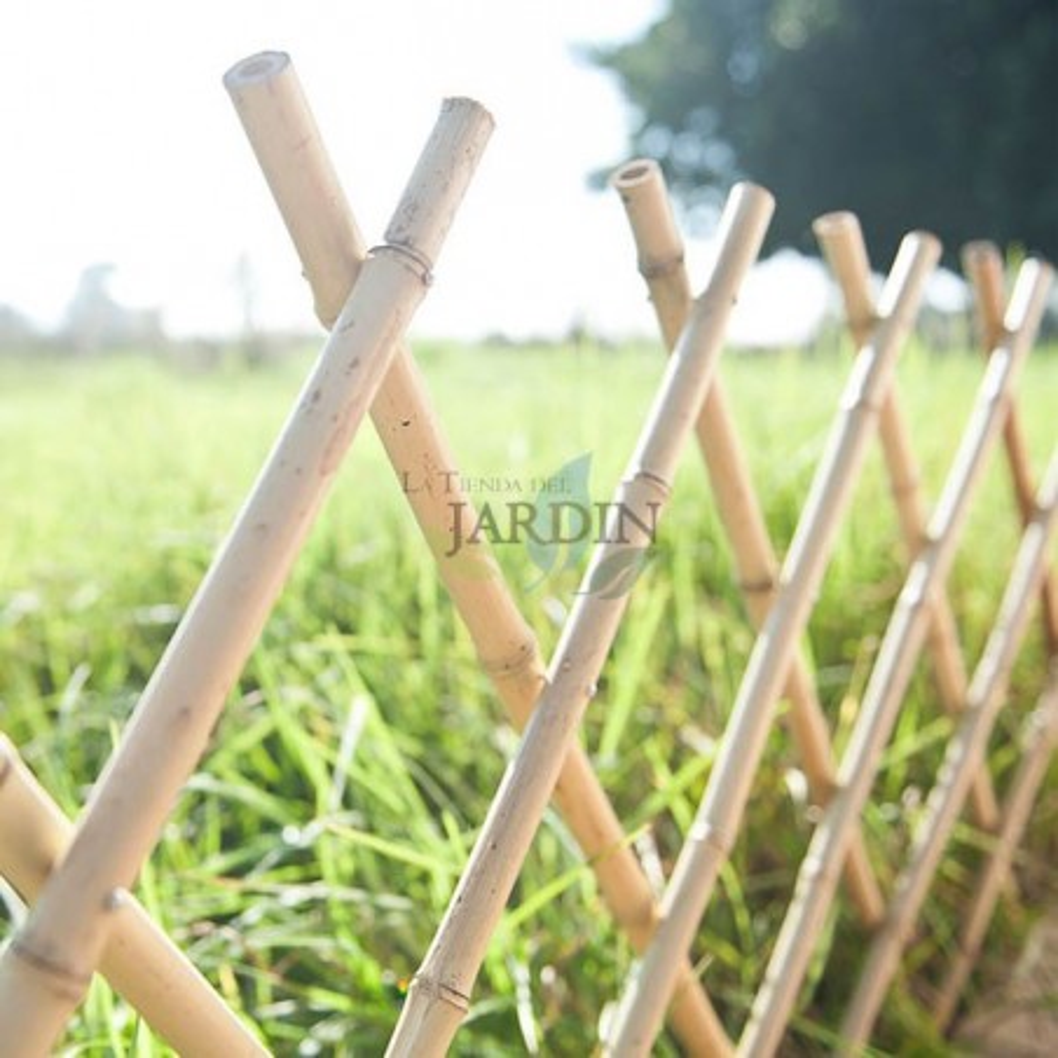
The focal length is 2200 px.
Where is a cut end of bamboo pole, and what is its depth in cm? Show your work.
Position in the image: (256, 69)
Endpoints: (225, 80), (289, 57)
Span in pixels = sqrt((289 - 225)^2 + (80 - 57)^2) = 68 px
Physical span: about 2.5 cm
Depth = focal length * physical span / span in pixels = 2200 * 2.5 / 68 = 80.9 cm
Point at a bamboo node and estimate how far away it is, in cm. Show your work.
Position in the image: (52, 967)
Endpoints: (12, 944), (85, 988)
Span in pixels = sqrt((85 - 12)^2 + (988 - 944)^2) = 85 px
Physical span: about 3.0 cm
Depth = focal length * physical span / span in pixels = 2200 * 3.0 / 85 = 77.6 cm
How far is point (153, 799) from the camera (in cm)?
77.3
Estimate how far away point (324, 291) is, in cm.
86.3
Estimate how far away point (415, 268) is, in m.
0.855
